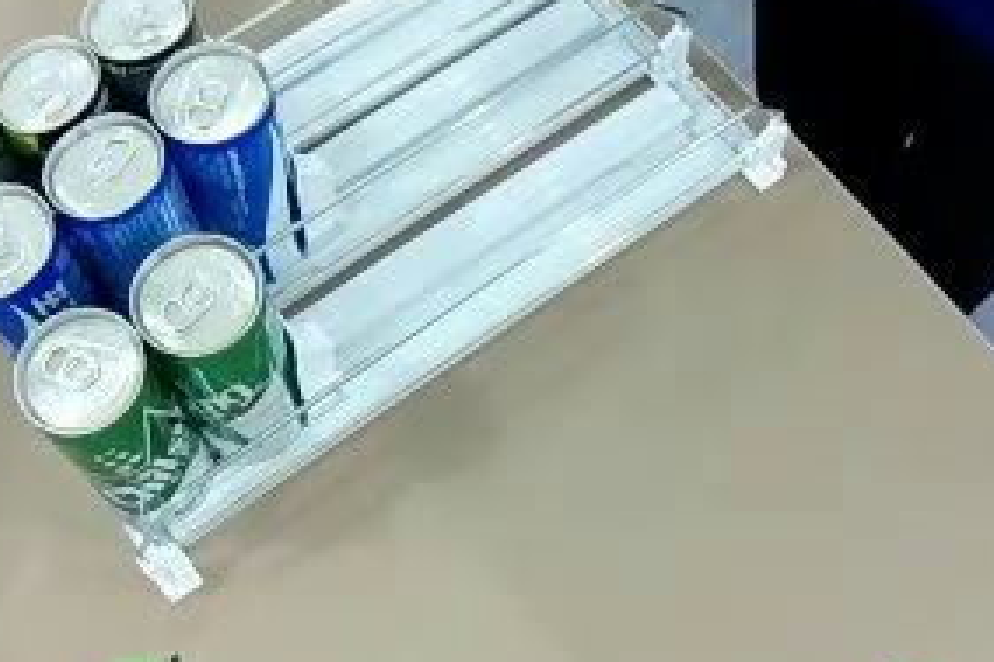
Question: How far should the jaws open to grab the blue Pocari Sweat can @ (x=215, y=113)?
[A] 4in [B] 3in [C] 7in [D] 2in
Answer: [D] 2in

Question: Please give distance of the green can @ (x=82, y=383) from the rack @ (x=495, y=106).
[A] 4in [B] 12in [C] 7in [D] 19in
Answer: [B] 12in

